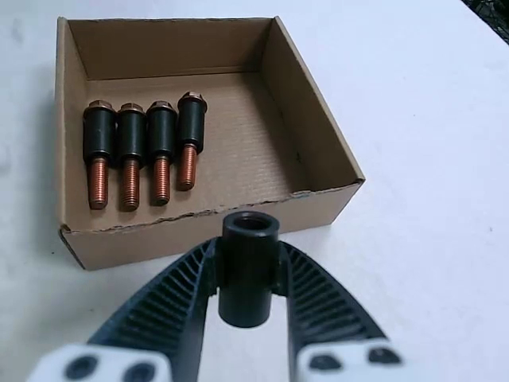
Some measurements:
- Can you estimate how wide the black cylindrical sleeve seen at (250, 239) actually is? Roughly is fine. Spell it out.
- two centimetres
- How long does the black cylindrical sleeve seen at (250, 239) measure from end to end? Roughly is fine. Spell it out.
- four centimetres
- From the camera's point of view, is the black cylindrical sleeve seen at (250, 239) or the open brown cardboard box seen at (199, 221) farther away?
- the open brown cardboard box
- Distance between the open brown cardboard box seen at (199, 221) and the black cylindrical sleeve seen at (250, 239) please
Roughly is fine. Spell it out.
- six centimetres
